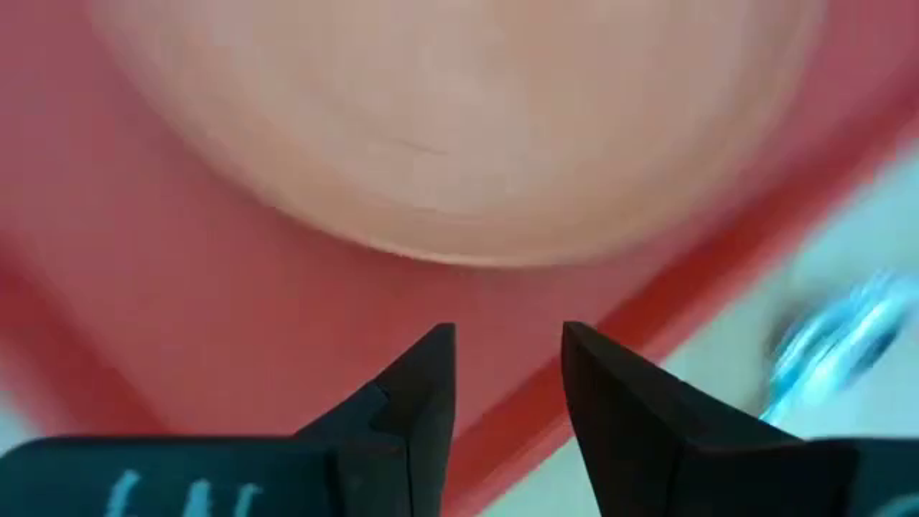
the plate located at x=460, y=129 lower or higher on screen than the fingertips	Higher.
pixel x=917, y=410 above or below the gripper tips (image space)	Below.
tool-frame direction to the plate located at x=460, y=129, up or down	Up.
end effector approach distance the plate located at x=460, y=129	0.089 metres.
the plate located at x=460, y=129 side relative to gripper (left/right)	Left.
